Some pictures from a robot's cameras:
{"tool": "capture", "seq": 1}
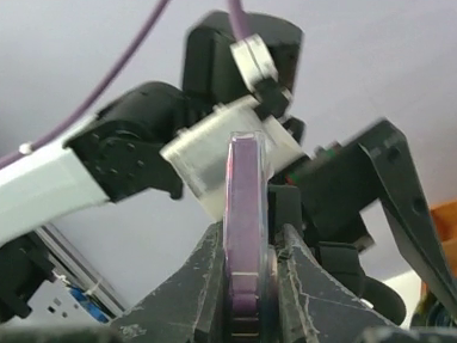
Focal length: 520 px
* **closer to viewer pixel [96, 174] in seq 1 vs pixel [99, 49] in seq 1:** pixel [96, 174] in seq 1
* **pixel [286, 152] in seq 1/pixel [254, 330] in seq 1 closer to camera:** pixel [254, 330] in seq 1
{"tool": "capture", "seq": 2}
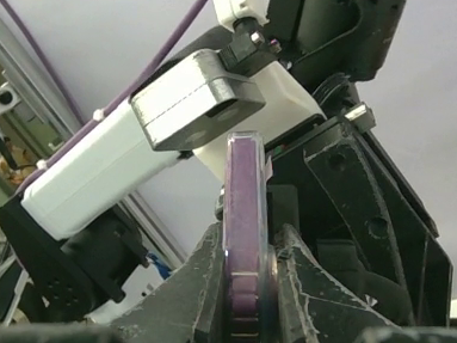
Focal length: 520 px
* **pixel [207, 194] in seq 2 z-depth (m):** 0.82
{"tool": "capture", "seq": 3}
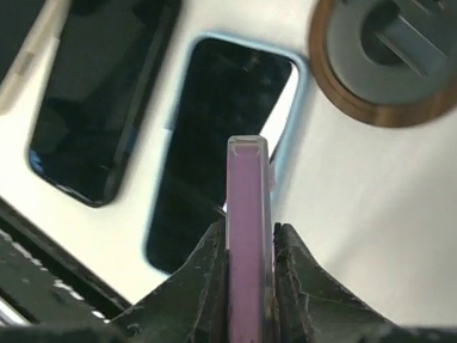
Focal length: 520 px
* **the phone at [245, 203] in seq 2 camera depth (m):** 0.13
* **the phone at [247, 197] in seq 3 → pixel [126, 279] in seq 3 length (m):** 0.25
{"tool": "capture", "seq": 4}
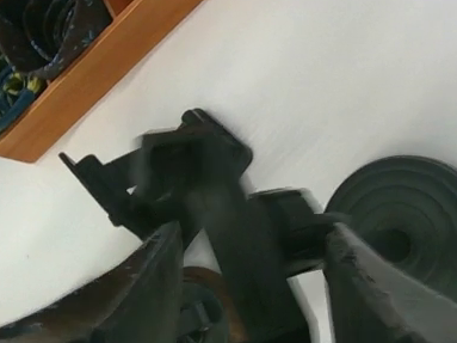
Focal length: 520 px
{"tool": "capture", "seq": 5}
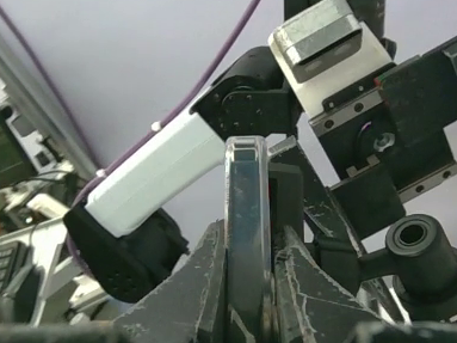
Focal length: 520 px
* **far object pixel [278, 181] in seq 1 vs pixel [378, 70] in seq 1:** pixel [378, 70] in seq 1
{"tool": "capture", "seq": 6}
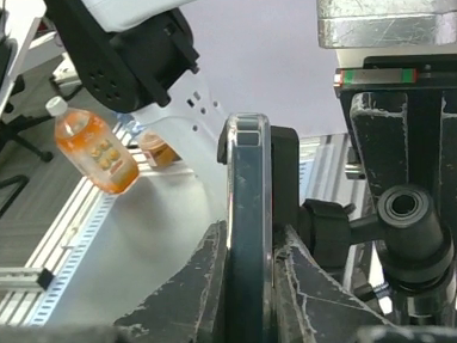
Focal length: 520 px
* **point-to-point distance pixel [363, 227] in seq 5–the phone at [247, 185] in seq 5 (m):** 0.23
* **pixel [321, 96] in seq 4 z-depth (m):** 0.38
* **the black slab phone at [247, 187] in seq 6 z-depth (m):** 0.13
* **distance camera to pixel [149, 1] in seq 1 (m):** 0.67
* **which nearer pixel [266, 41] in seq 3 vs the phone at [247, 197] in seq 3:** phone at [247, 197] in seq 3
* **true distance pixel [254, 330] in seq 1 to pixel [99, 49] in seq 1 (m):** 0.66
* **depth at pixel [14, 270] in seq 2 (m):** 0.72
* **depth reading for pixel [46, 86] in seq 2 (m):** 0.81
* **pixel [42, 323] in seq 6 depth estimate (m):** 0.80
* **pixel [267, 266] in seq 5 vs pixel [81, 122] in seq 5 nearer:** pixel [267, 266] in seq 5
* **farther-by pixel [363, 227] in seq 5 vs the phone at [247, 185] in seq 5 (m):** 0.21
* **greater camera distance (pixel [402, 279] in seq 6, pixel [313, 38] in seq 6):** pixel [313, 38] in seq 6
